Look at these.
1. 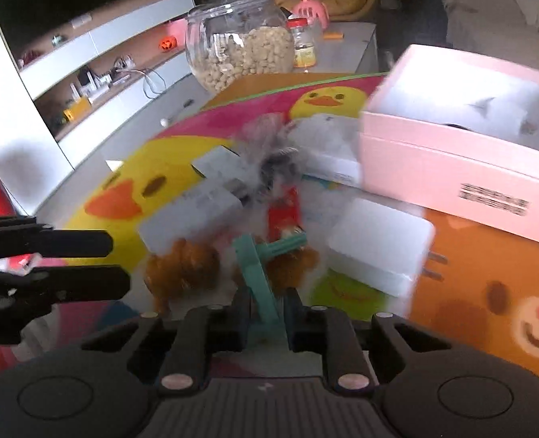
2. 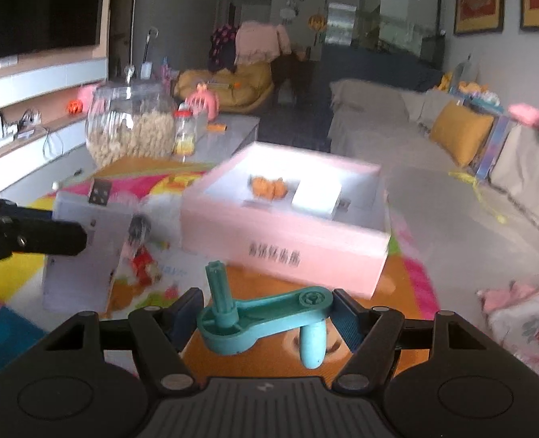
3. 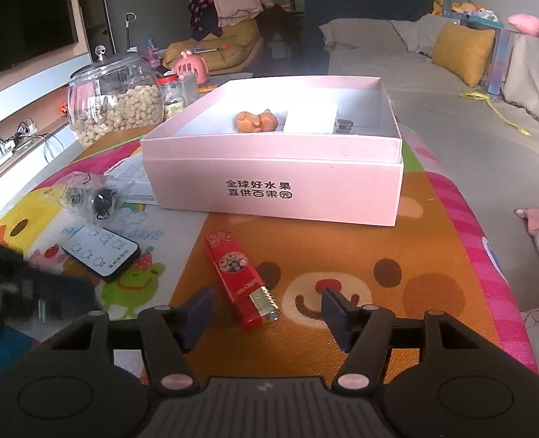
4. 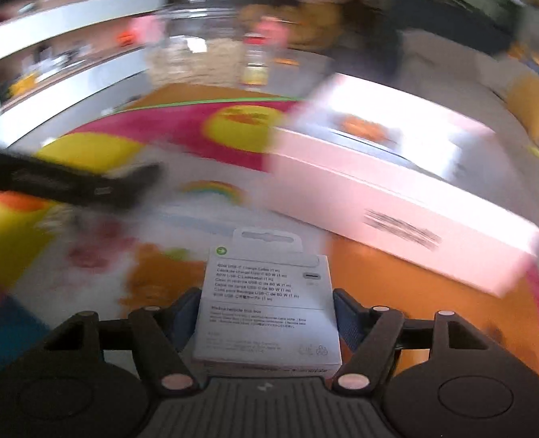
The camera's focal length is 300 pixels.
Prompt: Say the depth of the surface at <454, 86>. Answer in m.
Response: approximately 1.14 m

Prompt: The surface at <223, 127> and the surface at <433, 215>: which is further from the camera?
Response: the surface at <223, 127>

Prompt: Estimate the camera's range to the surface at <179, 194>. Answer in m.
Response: approximately 0.24 m

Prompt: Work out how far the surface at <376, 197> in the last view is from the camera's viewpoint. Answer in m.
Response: approximately 0.19 m

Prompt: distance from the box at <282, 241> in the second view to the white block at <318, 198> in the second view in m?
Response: approximately 0.13 m

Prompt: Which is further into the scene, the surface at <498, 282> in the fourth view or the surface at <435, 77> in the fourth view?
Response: the surface at <435, 77> in the fourth view

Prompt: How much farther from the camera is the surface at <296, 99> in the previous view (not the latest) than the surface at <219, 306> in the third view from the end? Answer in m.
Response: 0.23 m

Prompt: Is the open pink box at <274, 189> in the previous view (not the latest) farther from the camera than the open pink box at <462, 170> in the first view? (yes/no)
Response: yes

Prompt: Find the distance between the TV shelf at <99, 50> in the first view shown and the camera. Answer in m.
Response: approximately 1.61 m

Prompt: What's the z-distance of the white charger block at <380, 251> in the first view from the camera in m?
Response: approximately 0.16 m

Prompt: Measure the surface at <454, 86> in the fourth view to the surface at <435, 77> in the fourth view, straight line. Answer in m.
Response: approximately 0.13 m

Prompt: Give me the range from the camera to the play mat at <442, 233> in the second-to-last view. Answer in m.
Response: approximately 0.19 m

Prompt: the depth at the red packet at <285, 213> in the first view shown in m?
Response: approximately 0.22 m

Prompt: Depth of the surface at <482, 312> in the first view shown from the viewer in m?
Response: approximately 0.14 m

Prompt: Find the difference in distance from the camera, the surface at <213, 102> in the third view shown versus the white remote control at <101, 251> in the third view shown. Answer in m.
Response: approximately 0.11 m

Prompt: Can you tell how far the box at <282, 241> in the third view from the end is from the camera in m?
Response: approximately 0.27 m

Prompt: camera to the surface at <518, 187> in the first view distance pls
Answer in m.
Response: approximately 0.14 m

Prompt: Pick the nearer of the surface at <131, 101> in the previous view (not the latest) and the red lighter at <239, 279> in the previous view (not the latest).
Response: the red lighter at <239, 279> in the previous view (not the latest)

